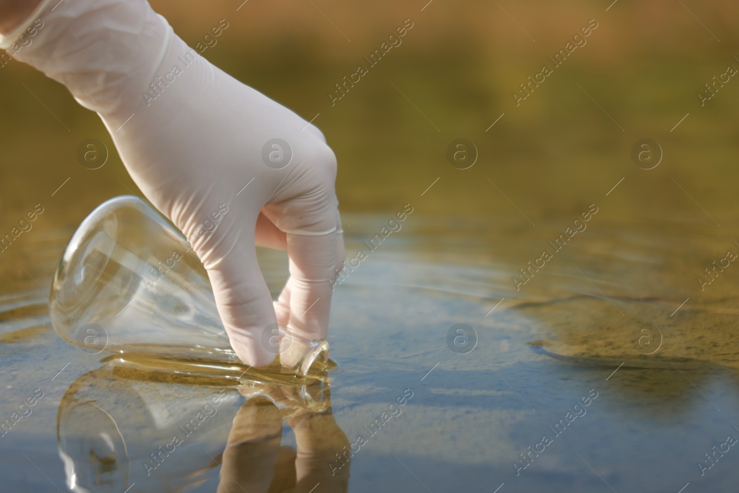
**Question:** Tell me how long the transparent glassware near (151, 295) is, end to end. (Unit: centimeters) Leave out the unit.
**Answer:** 12.5

